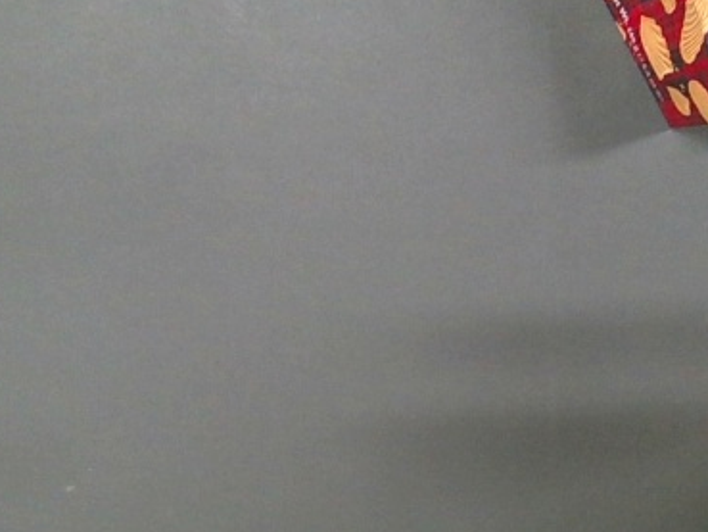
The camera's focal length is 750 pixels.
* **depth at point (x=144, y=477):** 580 mm.
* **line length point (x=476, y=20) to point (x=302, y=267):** 206 mm.
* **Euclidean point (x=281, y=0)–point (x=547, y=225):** 236 mm.
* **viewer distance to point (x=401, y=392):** 548 mm.
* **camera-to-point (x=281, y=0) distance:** 509 mm.
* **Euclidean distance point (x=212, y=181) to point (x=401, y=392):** 205 mm.
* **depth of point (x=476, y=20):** 499 mm.
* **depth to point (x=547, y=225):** 518 mm.
